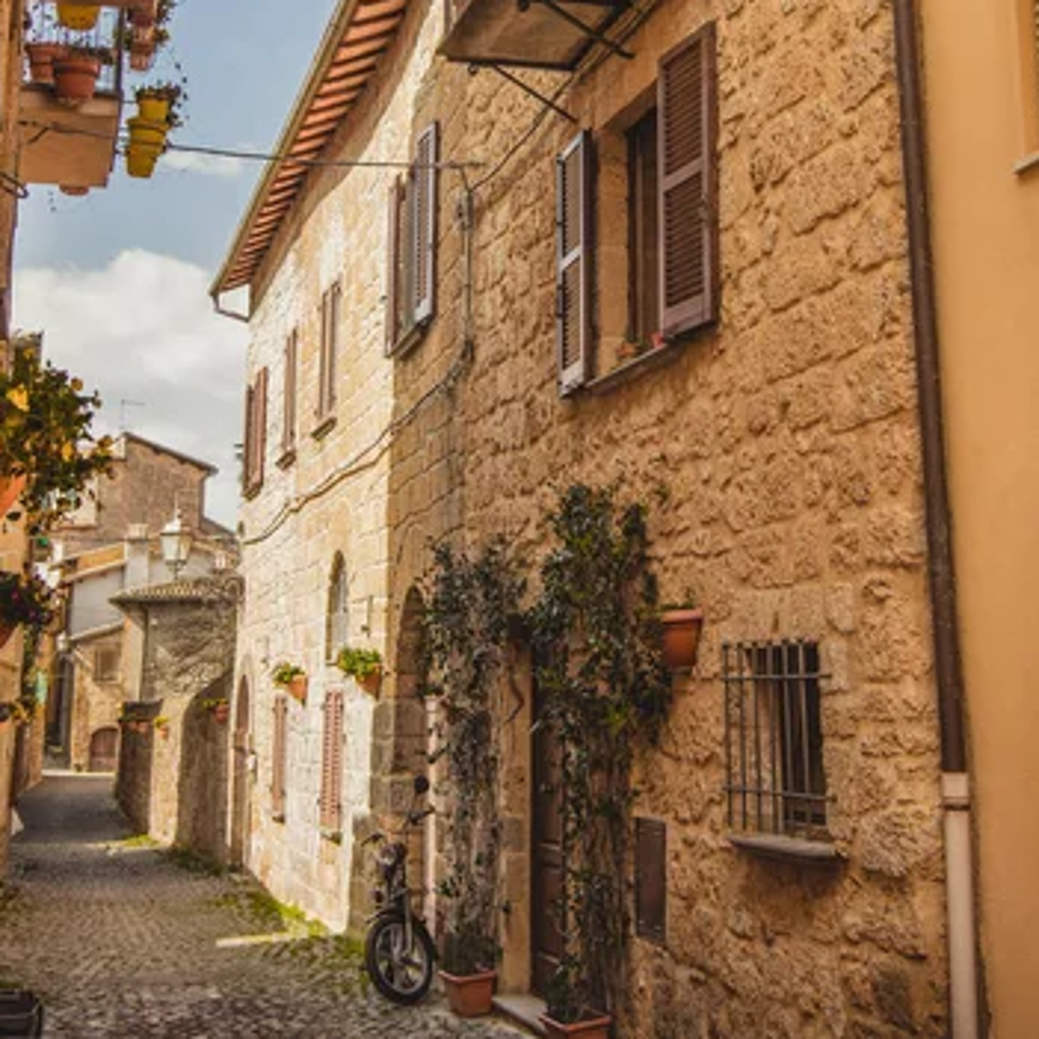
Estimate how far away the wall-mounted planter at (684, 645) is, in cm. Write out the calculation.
Endpoints: (681, 608), (681, 673)
Actual size ≈ 27.4 cm
Apparent size = 673 - 608 = 65 px
Focal length ≈ 1750 px
Depth = focal length · actual size / apparent size = 1750 · 27.4 / 65 = 737.7 cm
